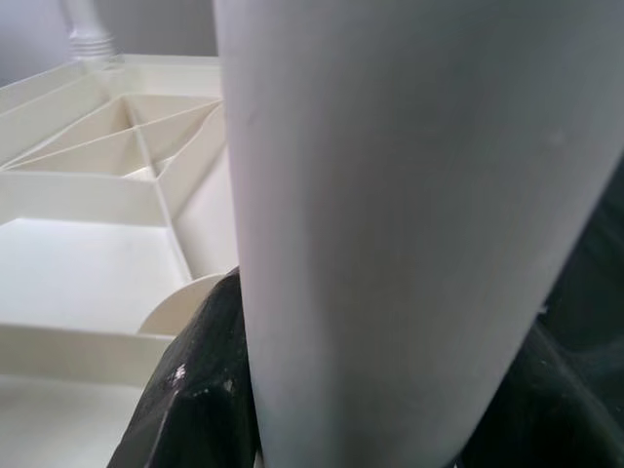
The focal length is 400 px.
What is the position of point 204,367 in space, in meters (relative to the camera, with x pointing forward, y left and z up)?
(0.057, 0.015, -0.020)

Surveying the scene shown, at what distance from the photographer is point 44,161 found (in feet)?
0.992

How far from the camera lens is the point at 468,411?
0.056 metres

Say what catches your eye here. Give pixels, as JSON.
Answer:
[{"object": "leg", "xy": [419, 224]}]

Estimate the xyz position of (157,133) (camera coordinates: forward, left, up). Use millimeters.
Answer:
(366, 143, 89)

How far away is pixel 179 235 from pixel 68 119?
9.46 inches

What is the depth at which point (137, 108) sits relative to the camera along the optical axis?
16.46 inches

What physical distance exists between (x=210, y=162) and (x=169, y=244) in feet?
0.371

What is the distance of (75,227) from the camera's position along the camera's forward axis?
0.249 m

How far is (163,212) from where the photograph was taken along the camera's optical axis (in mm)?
265

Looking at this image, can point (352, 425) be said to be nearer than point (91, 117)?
Yes

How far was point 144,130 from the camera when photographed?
1.203 ft

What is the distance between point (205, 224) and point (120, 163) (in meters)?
0.118

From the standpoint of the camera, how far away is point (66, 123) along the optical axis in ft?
1.253

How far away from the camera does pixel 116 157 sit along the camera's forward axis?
32.2 cm

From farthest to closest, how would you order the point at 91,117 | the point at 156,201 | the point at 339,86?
the point at 91,117, the point at 156,201, the point at 339,86

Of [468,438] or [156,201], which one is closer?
[468,438]

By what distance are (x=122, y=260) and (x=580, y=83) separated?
22.7 centimetres
